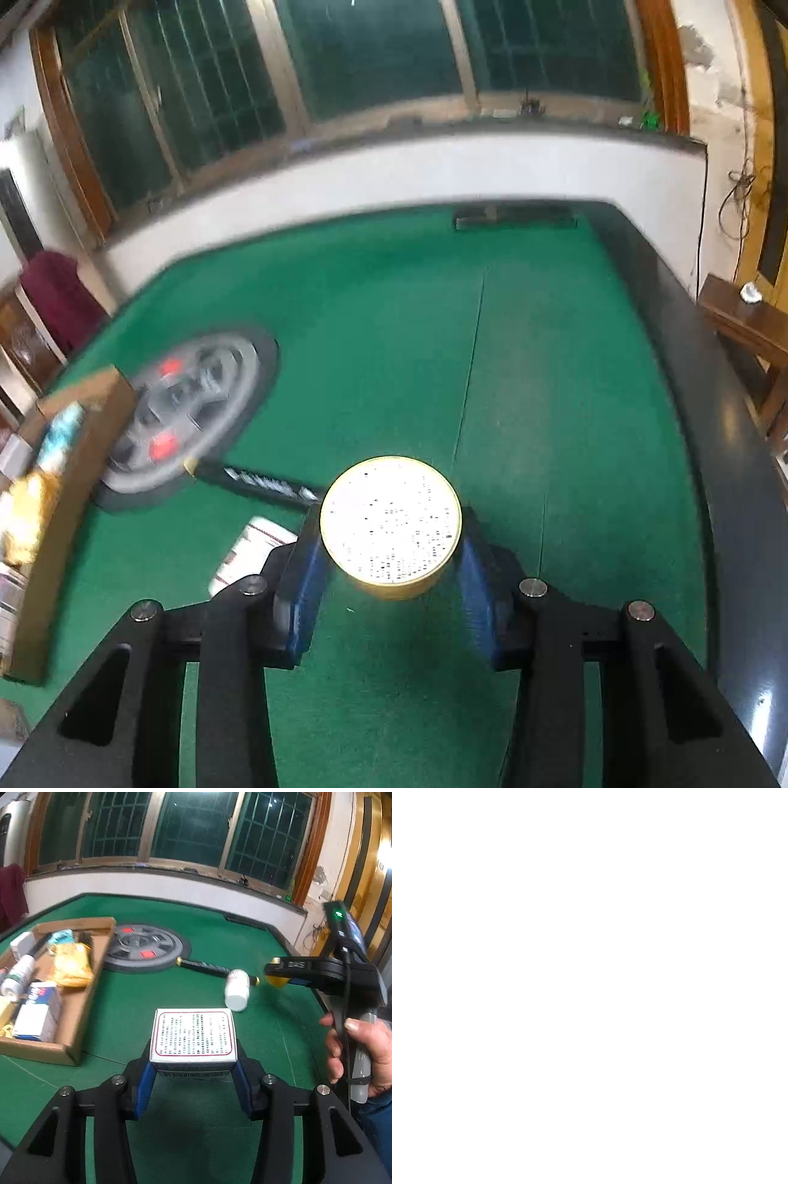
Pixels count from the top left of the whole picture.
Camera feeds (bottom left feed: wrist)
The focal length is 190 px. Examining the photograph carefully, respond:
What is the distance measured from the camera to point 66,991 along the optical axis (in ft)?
0.677

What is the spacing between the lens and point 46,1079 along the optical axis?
0.119 meters

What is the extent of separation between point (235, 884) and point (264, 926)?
2.354 feet

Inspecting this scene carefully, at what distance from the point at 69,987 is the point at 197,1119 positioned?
227 millimetres

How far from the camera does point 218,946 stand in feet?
1.385

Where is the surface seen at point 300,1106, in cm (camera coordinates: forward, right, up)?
(5.9, 4.6, -5.1)

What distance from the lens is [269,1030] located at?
0.791 ft

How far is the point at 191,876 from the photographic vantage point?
1175 millimetres

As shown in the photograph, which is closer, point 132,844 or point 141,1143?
point 141,1143

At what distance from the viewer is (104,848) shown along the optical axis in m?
1.135

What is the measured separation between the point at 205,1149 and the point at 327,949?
1685mm

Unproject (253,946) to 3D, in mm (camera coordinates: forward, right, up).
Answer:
(483, 158, 114)

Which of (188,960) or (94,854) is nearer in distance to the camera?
(188,960)

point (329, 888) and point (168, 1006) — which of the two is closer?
point (168, 1006)

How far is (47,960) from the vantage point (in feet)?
0.805

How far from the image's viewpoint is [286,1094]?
6.1cm

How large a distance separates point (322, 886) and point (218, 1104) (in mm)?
1704
